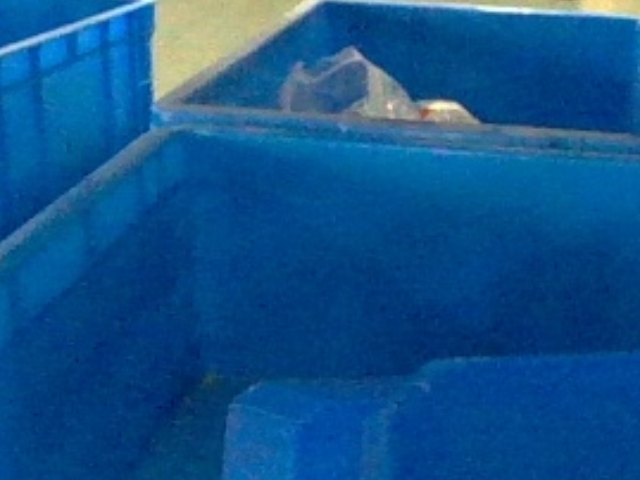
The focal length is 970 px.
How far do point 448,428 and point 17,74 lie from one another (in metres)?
0.736

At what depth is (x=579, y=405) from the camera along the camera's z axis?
0.231 ft

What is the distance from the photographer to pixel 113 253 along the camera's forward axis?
0.456 m

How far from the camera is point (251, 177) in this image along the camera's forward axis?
539mm

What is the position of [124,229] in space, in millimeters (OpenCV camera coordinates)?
(-91, -4, 468)

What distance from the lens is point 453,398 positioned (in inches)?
2.81

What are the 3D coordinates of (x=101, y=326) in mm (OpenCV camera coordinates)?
(-97, 40, 442)

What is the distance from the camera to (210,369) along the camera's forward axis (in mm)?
584

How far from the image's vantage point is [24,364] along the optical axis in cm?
37.5

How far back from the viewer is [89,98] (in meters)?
0.878

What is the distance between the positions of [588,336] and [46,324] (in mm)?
292

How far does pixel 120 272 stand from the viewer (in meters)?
0.462

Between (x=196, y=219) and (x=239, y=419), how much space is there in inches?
18.93

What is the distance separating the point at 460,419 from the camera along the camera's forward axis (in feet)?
0.230

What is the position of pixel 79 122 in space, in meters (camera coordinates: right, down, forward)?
(-0.206, -0.101, 0.864)
